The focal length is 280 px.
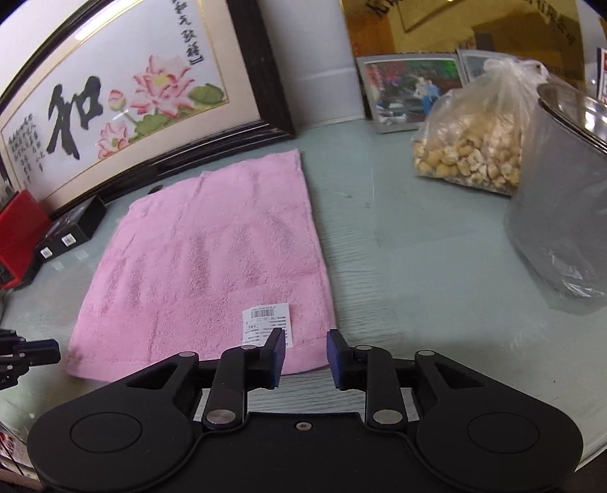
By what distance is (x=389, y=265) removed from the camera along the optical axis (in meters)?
0.237

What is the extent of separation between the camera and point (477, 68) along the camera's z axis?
1.121ft

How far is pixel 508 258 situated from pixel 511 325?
2.72 inches

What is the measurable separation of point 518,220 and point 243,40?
1.481ft

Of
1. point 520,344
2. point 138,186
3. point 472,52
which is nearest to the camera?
point 520,344

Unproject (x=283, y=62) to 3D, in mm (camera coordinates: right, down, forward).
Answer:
(-43, -371, 419)

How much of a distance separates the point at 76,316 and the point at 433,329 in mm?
429

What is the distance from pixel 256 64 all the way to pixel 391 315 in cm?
41.8

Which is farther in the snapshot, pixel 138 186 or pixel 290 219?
pixel 138 186

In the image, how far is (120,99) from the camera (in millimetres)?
386

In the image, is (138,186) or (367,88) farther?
(138,186)

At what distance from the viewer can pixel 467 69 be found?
0.346 metres

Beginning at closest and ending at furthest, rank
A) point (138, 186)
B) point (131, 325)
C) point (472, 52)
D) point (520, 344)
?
1. point (520, 344)
2. point (131, 325)
3. point (472, 52)
4. point (138, 186)

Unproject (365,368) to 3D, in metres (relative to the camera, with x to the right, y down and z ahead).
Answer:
(0.019, 0.034, 0.089)

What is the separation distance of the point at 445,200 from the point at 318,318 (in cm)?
18.9

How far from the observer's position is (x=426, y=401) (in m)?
0.067

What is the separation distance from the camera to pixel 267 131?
0.433m

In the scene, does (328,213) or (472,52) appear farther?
(472,52)

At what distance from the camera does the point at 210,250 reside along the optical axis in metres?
0.292

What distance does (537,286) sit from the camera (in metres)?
0.182

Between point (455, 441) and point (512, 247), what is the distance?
0.789ft

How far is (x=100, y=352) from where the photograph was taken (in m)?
0.233

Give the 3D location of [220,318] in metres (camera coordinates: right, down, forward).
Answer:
(-0.073, 0.044, 0.229)
